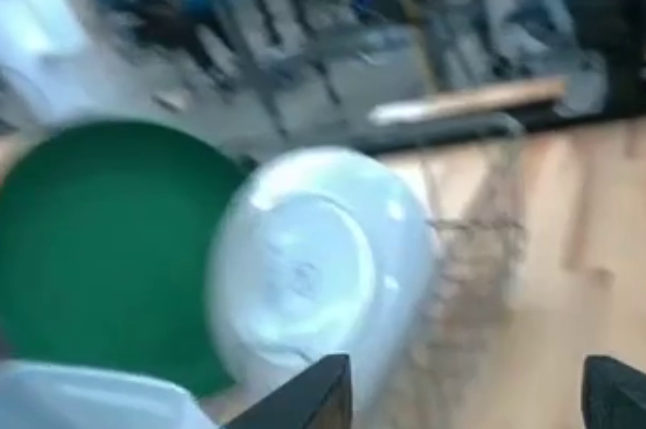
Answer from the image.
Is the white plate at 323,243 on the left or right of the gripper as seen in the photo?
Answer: left
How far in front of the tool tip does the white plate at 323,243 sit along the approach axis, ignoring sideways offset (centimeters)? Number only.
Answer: 34.0
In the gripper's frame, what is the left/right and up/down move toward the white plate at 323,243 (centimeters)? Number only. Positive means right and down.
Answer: [-7.9, 7.8]
